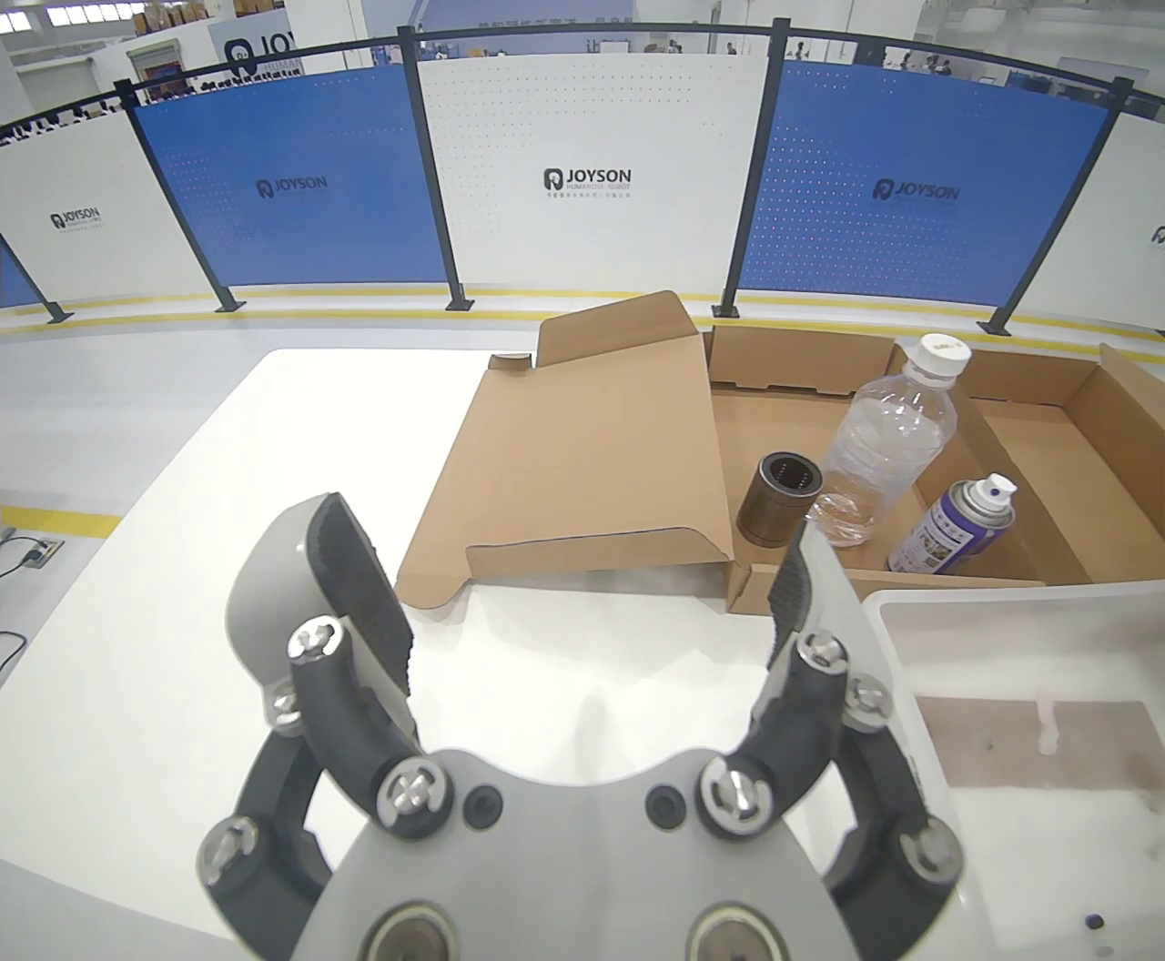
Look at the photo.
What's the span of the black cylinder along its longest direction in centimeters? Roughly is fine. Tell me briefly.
Around 8 cm, longest side.
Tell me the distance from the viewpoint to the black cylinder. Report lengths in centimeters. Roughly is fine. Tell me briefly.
I'd say 34 cm.
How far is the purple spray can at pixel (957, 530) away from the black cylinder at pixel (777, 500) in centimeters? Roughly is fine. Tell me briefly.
Around 12 cm.
